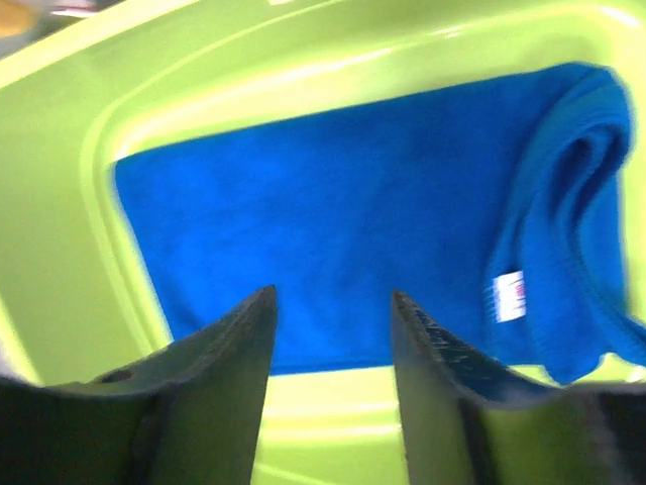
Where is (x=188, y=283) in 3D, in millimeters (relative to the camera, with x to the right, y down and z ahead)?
(-79, 24, 263)

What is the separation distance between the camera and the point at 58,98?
8.16 inches

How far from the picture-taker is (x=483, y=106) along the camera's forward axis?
0.200 m

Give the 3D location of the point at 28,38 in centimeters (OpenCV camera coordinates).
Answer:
(-11.1, -7.7, 17.1)

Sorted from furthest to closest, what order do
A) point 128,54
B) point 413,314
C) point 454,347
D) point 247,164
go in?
point 247,164 → point 128,54 → point 413,314 → point 454,347

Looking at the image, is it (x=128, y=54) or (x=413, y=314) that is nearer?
(x=413, y=314)

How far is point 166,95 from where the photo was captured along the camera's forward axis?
0.773ft

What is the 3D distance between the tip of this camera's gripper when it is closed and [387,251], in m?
0.088

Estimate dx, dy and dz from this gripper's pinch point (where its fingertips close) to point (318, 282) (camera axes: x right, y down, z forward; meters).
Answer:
(-0.006, 0.004, 0.096)

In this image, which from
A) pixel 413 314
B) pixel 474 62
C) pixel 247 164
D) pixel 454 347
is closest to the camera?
pixel 454 347

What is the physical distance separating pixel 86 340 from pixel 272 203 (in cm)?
13.0

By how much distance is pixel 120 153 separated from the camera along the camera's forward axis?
0.261 meters

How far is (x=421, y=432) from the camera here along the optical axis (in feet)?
0.281

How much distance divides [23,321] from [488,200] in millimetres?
239

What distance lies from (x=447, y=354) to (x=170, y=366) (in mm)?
54

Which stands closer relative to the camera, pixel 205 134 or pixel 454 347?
pixel 454 347

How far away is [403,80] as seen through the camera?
214 millimetres

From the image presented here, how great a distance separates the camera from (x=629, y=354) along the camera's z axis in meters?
0.198

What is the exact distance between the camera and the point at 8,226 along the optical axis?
221 millimetres

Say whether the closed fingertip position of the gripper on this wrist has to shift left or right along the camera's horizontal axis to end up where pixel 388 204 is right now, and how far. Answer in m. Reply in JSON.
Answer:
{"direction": "right", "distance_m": 0.030}

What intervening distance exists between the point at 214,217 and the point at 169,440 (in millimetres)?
195

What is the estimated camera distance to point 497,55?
20.2cm

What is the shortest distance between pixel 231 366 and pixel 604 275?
19.5cm

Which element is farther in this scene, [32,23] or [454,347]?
[32,23]

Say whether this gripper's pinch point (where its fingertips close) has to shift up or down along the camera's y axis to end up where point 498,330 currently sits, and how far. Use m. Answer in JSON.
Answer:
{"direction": "down", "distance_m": 0.029}

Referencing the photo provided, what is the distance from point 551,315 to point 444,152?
0.097 meters

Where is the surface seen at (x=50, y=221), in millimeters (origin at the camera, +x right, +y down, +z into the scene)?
(-145, -11, 241)
